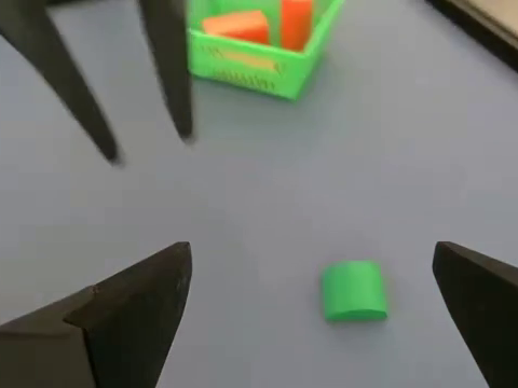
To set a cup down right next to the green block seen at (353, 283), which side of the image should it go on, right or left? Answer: Right.
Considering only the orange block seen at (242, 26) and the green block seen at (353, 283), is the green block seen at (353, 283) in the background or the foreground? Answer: The foreground.
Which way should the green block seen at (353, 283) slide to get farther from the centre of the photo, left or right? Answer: Right.
